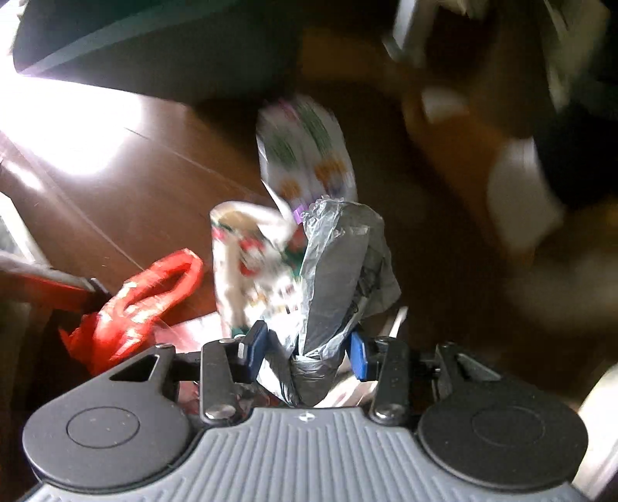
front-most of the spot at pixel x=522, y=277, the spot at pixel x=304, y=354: The spot at pixel x=304, y=354.
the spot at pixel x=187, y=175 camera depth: 33.2 centimeters.
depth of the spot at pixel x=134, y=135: 34.6 centimeters.
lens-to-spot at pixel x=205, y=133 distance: 34.5 centimeters.
